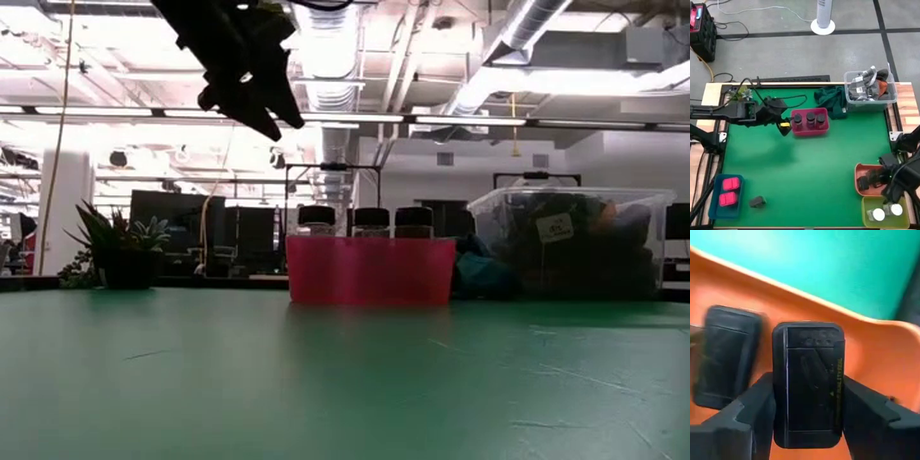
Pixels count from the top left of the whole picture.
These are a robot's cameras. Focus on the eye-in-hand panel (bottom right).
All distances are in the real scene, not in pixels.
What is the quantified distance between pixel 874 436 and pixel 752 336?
7.7 centimetres

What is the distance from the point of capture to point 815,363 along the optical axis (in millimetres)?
87

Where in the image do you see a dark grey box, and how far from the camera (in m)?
[809,357], 0.087 m

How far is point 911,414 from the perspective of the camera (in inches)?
2.60

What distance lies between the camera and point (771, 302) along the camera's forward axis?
0.600 ft

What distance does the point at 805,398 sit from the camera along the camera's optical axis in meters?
0.09

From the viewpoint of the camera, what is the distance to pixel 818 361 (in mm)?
87

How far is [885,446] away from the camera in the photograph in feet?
0.21

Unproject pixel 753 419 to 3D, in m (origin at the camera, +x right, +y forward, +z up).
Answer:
(-0.015, 0.060, -0.022)

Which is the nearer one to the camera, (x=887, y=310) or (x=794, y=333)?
(x=794, y=333)

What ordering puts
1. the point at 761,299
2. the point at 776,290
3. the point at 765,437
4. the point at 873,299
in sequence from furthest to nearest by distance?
1. the point at 873,299
2. the point at 761,299
3. the point at 776,290
4. the point at 765,437

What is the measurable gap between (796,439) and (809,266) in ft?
0.49

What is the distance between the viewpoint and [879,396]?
0.08 meters

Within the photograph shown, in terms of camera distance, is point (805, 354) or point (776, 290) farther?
point (776, 290)

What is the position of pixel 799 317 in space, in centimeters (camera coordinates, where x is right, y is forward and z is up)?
(-0.5, 19.1, 2.5)

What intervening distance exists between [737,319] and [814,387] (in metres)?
0.06

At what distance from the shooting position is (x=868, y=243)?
19.5cm

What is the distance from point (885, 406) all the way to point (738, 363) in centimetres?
7.9
